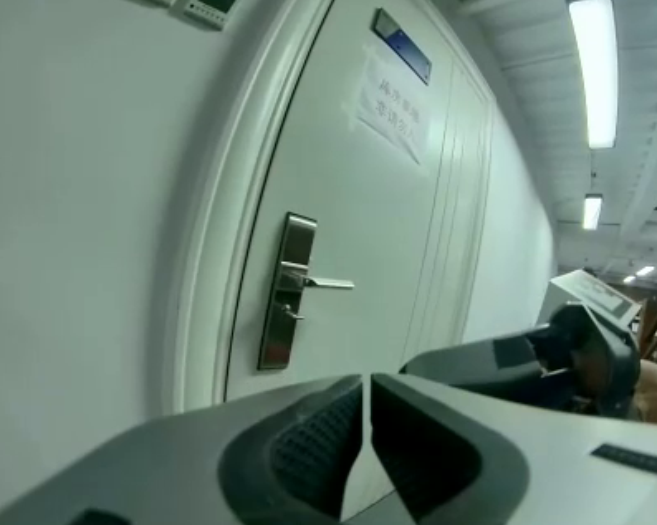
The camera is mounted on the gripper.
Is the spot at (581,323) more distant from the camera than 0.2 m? No.
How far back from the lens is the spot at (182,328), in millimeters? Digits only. 368
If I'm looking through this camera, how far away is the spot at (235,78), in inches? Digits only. 14.4
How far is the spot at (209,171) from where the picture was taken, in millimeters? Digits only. 360
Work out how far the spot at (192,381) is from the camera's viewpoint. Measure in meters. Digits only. 0.392
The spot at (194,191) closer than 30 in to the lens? Yes.
